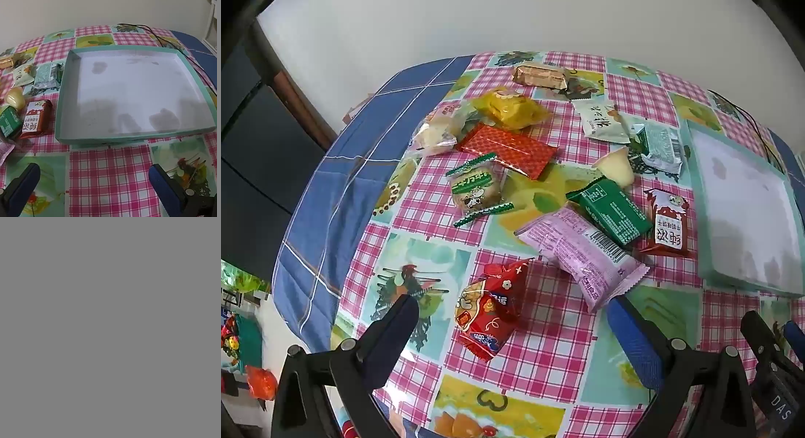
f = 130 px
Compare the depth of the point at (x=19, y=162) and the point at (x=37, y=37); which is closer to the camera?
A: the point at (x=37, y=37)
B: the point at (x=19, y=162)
B: the point at (x=19, y=162)
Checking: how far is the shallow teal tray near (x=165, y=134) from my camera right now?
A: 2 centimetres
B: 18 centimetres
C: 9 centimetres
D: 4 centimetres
B: 18 centimetres
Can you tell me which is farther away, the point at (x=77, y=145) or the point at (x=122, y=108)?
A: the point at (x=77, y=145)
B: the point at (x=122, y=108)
B: the point at (x=122, y=108)
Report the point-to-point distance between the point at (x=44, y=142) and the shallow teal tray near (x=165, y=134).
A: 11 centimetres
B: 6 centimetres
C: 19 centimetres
C: 19 centimetres
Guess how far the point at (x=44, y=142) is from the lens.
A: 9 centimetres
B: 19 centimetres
B: 19 centimetres
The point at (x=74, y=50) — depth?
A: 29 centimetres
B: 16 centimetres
A: 29 centimetres
